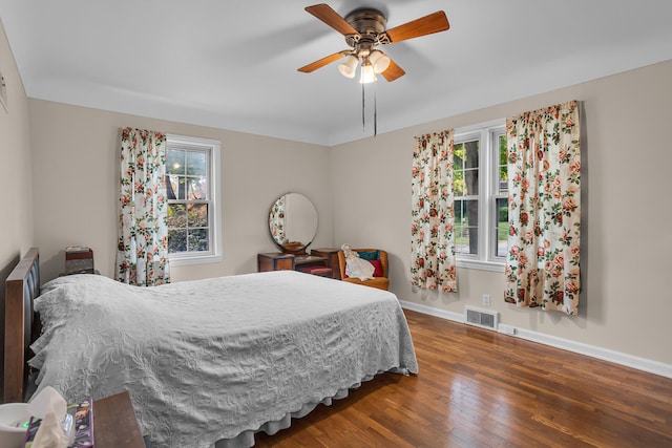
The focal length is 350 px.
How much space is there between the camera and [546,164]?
3201 mm

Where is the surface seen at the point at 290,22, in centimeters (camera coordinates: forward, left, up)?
(236, 31, 137)

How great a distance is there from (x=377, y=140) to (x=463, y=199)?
4.95ft

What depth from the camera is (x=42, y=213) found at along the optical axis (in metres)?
3.32

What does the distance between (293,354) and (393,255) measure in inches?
114

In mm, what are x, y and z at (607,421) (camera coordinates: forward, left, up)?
(2092, -1636, -1190)

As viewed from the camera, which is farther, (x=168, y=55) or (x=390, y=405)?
(x=168, y=55)

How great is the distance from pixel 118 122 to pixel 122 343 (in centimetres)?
303

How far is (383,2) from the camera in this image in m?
2.15

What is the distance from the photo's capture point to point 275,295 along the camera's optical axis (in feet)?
8.58

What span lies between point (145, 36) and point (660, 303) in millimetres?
4392

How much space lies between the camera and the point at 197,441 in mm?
1670

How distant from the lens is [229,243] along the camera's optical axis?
4555mm

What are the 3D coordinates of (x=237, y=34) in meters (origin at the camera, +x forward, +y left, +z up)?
(2.50, 0.71, 1.37)

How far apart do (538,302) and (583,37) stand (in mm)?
2265

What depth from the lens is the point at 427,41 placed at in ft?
8.66

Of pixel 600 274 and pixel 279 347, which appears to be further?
pixel 600 274

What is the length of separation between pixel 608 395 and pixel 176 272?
4212 millimetres

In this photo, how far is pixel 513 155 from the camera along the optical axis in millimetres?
3410

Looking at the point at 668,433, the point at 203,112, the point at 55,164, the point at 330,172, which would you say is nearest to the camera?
the point at 668,433

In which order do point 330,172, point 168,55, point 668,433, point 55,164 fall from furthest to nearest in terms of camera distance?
point 330,172 → point 55,164 → point 168,55 → point 668,433

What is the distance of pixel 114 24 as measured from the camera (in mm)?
2357
